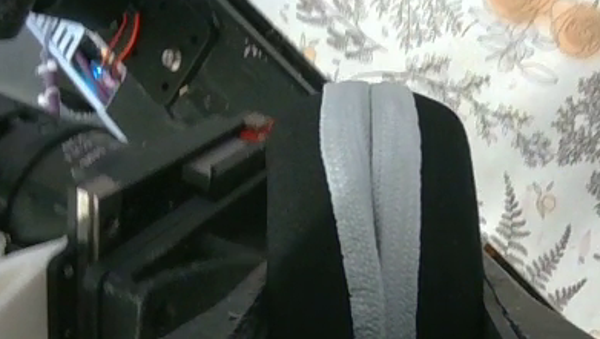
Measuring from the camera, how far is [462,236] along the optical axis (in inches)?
4.26

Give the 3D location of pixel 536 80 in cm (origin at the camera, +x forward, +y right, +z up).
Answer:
(33.8, 12.5, 4.7)

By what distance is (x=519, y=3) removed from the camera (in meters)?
0.34

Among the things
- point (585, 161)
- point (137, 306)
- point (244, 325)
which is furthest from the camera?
point (585, 161)

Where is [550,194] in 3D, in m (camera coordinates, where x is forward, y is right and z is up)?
(0.333, 0.131, -0.013)

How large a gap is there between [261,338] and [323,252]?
0.02 metres

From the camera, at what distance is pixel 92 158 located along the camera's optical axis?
210 mm

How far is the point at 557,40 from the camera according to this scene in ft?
1.09

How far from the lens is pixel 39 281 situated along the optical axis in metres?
0.17

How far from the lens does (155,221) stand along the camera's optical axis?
194mm

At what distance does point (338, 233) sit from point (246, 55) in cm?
35.3

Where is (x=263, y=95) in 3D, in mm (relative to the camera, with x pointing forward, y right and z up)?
(437, -22, 48)

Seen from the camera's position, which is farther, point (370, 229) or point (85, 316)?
point (85, 316)

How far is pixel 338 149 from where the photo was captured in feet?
0.37

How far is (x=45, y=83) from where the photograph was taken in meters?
0.56

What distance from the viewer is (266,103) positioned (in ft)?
1.43

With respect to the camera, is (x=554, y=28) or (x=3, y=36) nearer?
(x=554, y=28)

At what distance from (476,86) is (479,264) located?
265mm

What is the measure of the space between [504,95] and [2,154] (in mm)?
242

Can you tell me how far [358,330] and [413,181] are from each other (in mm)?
27

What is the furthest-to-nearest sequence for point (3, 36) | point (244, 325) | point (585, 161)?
1. point (3, 36)
2. point (585, 161)
3. point (244, 325)
